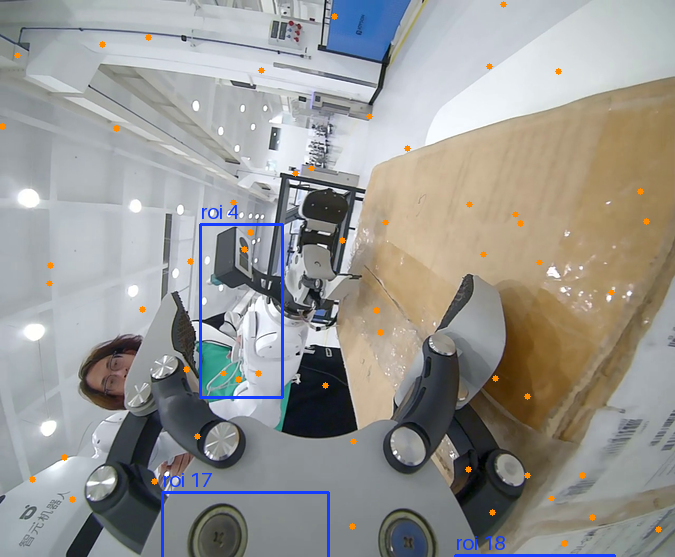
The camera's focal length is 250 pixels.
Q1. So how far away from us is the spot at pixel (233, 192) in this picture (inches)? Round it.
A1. Close to 252 inches.

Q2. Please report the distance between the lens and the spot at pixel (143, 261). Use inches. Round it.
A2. Approximately 168 inches.

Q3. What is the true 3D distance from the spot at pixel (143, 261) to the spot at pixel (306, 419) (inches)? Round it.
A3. ~179 inches

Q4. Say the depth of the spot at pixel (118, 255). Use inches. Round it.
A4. The spot at pixel (118, 255) sits about 149 inches away.

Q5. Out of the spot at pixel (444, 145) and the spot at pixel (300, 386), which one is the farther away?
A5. My answer is the spot at pixel (300, 386).

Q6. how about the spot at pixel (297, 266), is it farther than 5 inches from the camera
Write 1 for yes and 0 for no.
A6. 1

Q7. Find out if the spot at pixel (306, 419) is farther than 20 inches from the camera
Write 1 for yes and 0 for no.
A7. 1

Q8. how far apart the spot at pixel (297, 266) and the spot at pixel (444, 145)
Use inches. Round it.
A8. I'd say 8 inches.

